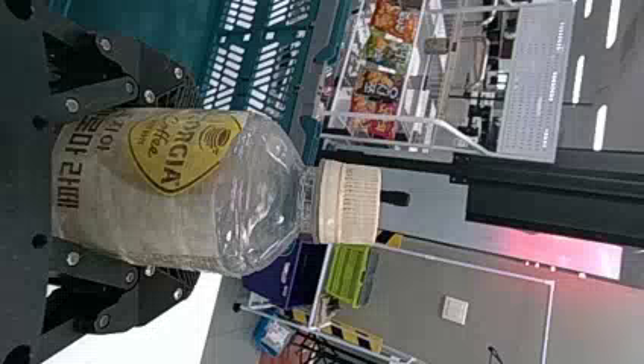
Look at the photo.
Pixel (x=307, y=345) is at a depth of 274.5 centimetres.
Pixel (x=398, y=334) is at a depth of 196.8 centimetres.
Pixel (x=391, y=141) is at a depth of 144.0 centimetres.
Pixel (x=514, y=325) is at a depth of 173.7 centimetres.
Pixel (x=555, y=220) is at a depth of 120.8 centimetres.
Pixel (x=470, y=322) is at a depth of 182.6 centimetres.
